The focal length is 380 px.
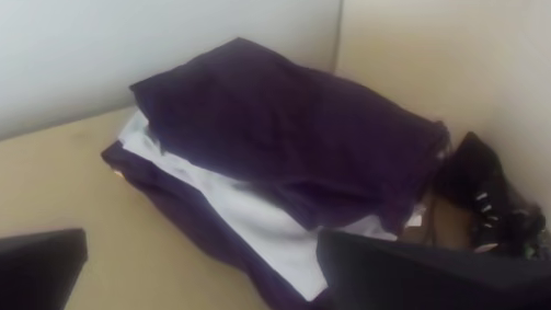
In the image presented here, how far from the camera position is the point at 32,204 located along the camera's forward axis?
39.1 centimetres

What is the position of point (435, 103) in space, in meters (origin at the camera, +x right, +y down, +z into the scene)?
(0.590, -0.179, 1.280)

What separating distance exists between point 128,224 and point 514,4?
57.37 inches

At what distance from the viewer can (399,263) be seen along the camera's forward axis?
0.239ft

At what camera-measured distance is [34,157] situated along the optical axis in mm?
447

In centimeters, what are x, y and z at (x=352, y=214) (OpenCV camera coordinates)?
(6.1, 4.6, 28.9)

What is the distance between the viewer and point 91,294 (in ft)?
1.07

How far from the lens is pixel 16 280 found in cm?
6.1

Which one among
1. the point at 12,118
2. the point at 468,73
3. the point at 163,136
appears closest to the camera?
the point at 163,136

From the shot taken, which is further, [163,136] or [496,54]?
[496,54]

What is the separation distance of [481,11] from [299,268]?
3.815 ft

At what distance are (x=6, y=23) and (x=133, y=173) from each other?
389mm

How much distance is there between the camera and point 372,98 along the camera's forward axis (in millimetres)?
350

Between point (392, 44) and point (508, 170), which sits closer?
point (392, 44)

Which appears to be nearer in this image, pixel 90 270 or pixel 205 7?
pixel 90 270

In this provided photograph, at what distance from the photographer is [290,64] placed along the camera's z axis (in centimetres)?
42.6

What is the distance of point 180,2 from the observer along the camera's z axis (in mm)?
635

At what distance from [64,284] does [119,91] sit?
67.9 cm

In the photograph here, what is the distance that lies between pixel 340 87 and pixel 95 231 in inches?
12.04

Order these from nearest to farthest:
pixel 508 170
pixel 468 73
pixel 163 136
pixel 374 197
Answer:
pixel 374 197 < pixel 163 136 < pixel 468 73 < pixel 508 170

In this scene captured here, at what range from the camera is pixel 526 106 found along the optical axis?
136.4cm

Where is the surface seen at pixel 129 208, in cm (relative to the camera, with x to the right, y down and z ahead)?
(-16.5, 6.3, 40.7)

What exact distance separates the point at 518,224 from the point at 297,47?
1.24 m
